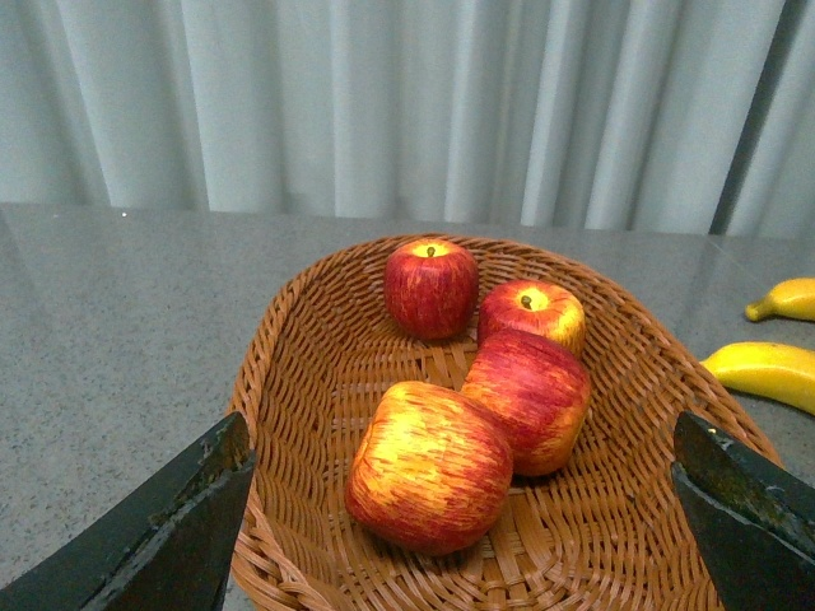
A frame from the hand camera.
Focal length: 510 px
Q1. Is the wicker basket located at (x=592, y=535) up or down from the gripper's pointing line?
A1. Go down.

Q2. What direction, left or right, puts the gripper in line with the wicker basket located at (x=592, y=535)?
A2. That's right.

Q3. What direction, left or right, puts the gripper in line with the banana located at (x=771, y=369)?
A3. That's right.

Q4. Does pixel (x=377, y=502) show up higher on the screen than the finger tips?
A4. No.

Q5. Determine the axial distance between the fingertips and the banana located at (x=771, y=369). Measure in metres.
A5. The banana located at (x=771, y=369) is 0.196 m ahead.

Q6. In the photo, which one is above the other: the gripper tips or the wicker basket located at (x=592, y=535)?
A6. In the photo, the gripper tips are above the wicker basket located at (x=592, y=535).

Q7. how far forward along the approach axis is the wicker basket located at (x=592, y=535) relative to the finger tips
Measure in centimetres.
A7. Estimated 7.6 cm.

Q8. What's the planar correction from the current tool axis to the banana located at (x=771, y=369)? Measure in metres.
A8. Move 0.236 m to the right and 0.133 m down.

